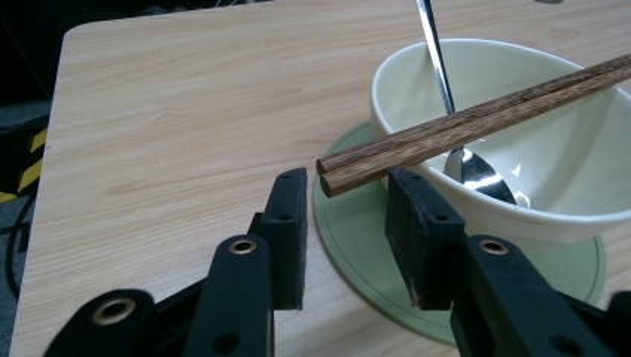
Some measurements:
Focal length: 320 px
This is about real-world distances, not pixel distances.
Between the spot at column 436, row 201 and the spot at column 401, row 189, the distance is 1.1 centimetres.
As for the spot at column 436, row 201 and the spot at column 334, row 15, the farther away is the spot at column 334, row 15.
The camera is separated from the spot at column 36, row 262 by 15.7 centimetres.
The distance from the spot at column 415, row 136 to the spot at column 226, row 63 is 22.5 centimetres.
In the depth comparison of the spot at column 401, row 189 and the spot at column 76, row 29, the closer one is the spot at column 401, row 189.
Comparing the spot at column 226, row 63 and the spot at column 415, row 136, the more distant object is the spot at column 226, row 63.
